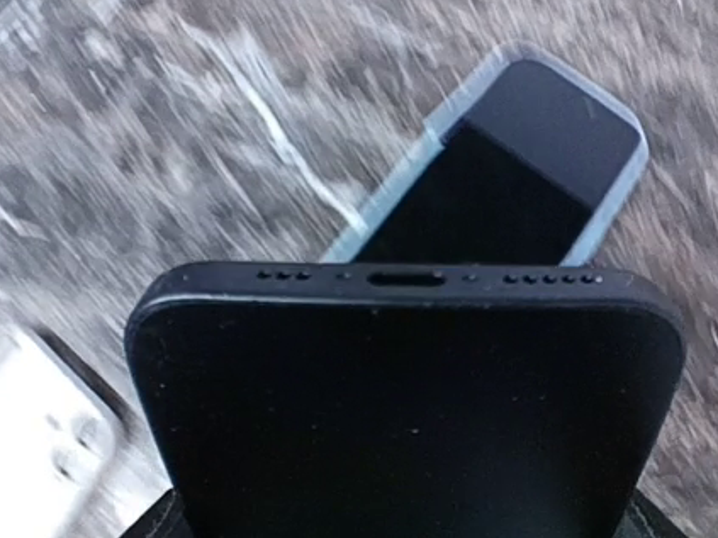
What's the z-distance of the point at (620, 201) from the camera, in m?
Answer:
about 0.218 m
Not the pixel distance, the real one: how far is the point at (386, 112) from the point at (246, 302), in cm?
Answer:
about 19.3 cm
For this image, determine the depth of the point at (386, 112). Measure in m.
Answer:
about 0.243 m
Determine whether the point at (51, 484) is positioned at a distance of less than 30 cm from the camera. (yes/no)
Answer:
yes
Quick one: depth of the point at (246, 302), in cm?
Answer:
about 6.5 cm
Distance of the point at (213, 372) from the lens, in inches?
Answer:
about 2.8 in
